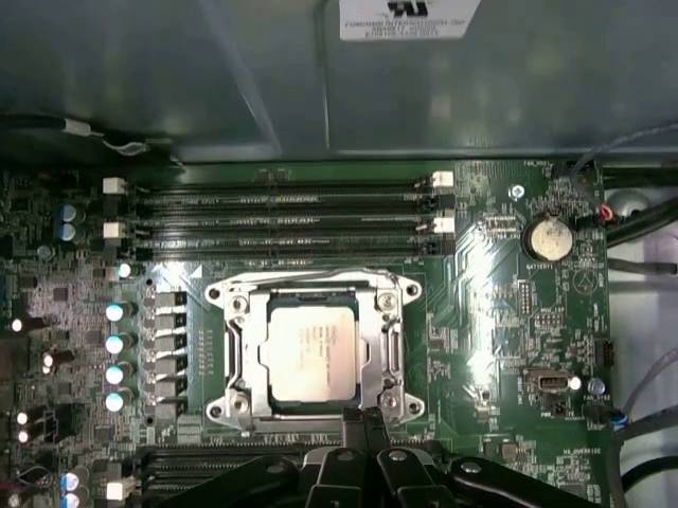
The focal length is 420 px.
[request] How far away does the motherboard at (509, 316) sit from the point where this was shot (inches)? Return JSON.
[reply] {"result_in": 7.9}
[request] Which of pixel (326, 373) and pixel (638, 68) is the camera farther from? Return JSON.
[reply] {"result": "pixel (326, 373)"}
[request] Range to pixel (137, 302) (inches)? Return JSON.
[reply] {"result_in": 7.9}
[request] From where the camera sits, does pixel (535, 54) lie nearer than pixel (175, 275)? Return JSON.
[reply] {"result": true}
